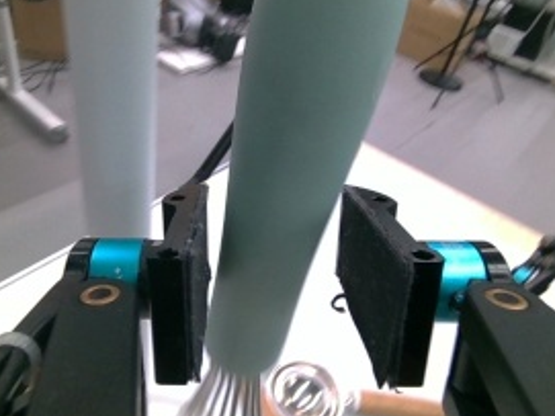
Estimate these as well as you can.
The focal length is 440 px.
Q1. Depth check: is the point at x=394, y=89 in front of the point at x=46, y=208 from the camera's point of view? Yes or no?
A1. No

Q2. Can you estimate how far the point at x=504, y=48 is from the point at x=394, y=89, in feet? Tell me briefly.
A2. About 3.7 ft apart.

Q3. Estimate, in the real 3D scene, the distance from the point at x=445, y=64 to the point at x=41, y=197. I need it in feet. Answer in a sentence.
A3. They're about 8.1 ft apart.

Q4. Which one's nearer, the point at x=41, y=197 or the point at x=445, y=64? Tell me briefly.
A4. The point at x=41, y=197, it seems.

